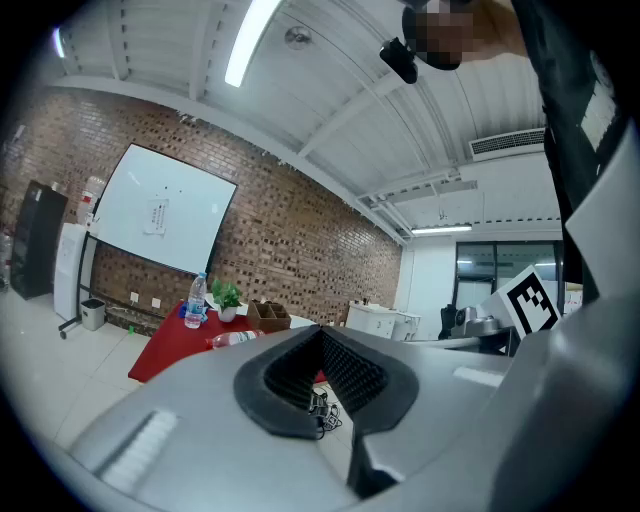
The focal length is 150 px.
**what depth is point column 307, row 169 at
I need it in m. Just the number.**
2.12

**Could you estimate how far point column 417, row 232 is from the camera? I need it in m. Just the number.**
3.26

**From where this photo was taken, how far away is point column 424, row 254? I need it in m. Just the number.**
3.57

